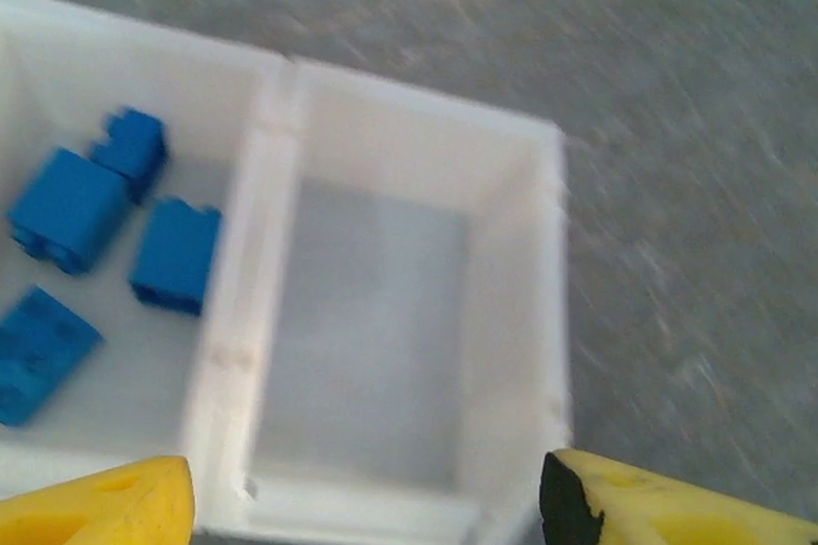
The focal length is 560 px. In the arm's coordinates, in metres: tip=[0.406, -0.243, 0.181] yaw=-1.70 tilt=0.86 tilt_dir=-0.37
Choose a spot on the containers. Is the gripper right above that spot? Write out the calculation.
Containers: at (265, 259)
Going straight down, the gripper lands at: (279, 487)
Gap right in the image ≈ -0.013 m
Gap up in the image ≈ 0.074 m
Image right, in the arm's axes = (cos(yaw), sin(yaw)) = (cos(-1.70), sin(-1.70)) = (-0.129, -0.992)
Image up, in the arm's axes = (-sin(yaw), cos(yaw)) = (0.992, -0.129)
Move = gap right * image right + gap up * image up = -0.013 * (-0.129, -0.992) + 0.074 * (0.992, -0.129) = (0.075, 0.003) m
New position = tip + move = (0.406, -0.243) + (0.075, 0.003) = (0.481, -0.240) m
Length of the move = sqrt(0.075^2 + 0.003^2) = 0.075 m
Lined up (within 0.02 m)? 0.075 >= 0.02, so no
